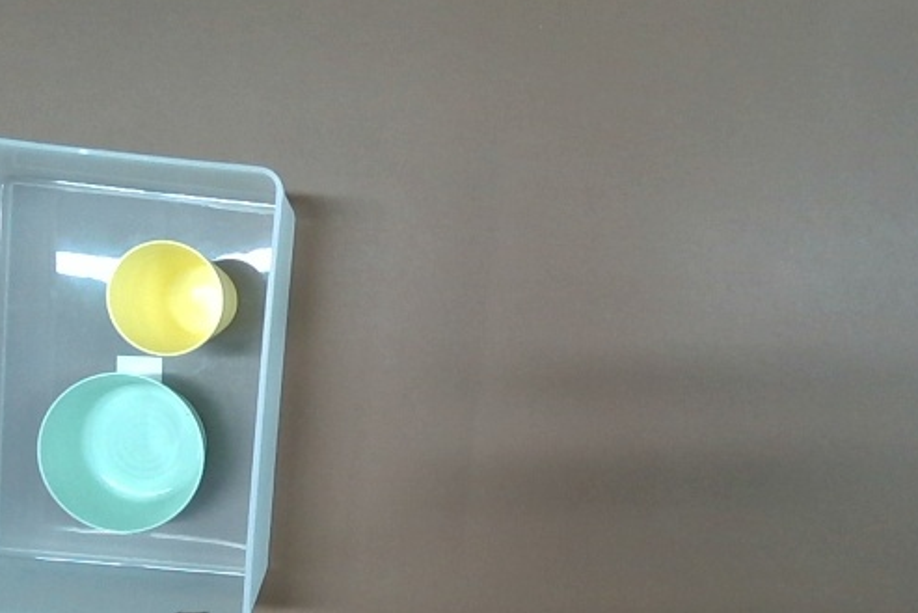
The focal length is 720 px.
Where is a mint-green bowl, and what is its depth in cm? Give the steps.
Location: (121, 442)
Edge pixels: (121, 373), (121, 531)
Size in the image = 531 - 373 = 158 px
True size ≈ 12.4 cm
Depth = focal length × true size / size in the image = 720 × 12.4 / 158 = 56.5 cm
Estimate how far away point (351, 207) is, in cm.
56.5
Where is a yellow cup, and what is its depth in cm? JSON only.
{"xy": [172, 299], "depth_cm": 54.9}
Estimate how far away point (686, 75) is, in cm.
57.2
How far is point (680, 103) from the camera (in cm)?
57.4
